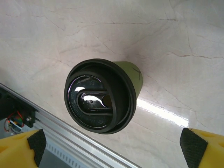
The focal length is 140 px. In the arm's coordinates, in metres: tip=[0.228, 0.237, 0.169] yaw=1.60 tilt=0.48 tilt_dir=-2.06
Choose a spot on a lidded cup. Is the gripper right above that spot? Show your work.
Lidded cup: pixel (101, 96)
Going straight down, the gripper lands at: (133, 108)
Error right in the picture ≈ -0.030 m
Error up in the picture ≈ 0.012 m
Picture right, in the arm's axes = (cos(yaw), sin(yaw)) = (cos(1.60), sin(1.60)) = (-0.029, 1.000)
Picture up, in the arm's axes = (-sin(yaw), cos(yaw)) = (-1.000, -0.029)
Move = error right × picture right + error up × picture up = -0.030 × (-0.029, 1.000) + 0.012 × (-1.000, -0.029) = (-0.011, -0.030) m
New position = tip + move = (0.228, 0.237) + (-0.011, -0.030) = (0.217, 0.207) m
Length of the move = √((-0.011)² + (-0.030)²) = 0.032 m
Lined up (within 0.02 m)? 0.032 ≥ 0.02, so no
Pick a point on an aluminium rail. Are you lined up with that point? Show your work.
Aluminium rail: pixel (56, 138)
Going straight down, the gripper lands at: (133, 108)
Error right in the picture ≈ -0.250 m
Error up in the picture ≈ -0.179 m
Picture right, in the arm's axes = (cos(yaw), sin(yaw)) = (cos(1.60), sin(1.60)) = (-0.029, 1.000)
Picture up, in the arm's axes = (-sin(yaw), cos(yaw)) = (-1.000, -0.029)
Move = error right × picture right + error up × picture up = -0.250 × (-0.029, 1.000) + (-0.179) × (-1.000, -0.029) = (0.186, -0.245) m
New position = tip + move = (0.228, 0.237) + (0.186, -0.245) = (0.414, -0.008) m
Length of the move = √(0.186² + (-0.245)²) = 0.308 m
Lined up (within 0.02 m)? 0.308 ≥ 0.02, so no
